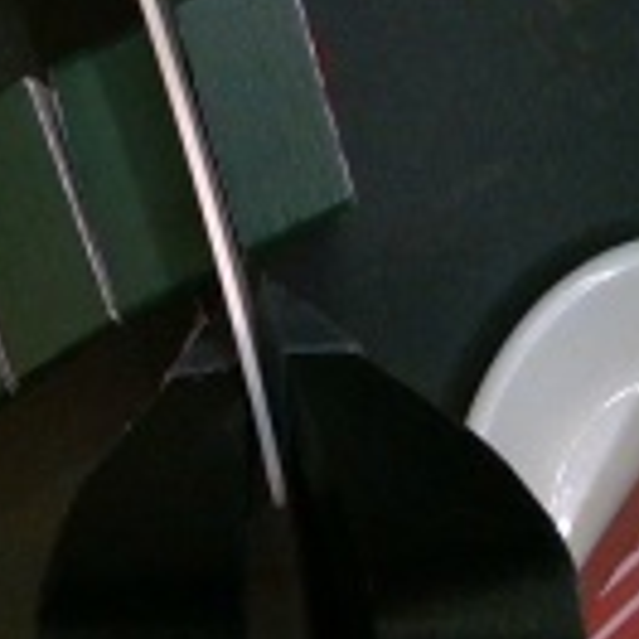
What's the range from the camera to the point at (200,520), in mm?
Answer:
80
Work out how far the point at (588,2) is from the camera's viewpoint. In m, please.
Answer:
0.194
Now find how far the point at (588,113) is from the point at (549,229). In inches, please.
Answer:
0.9
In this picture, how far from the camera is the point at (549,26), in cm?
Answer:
19.4
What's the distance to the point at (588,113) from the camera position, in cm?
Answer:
19.5
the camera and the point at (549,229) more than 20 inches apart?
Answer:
no
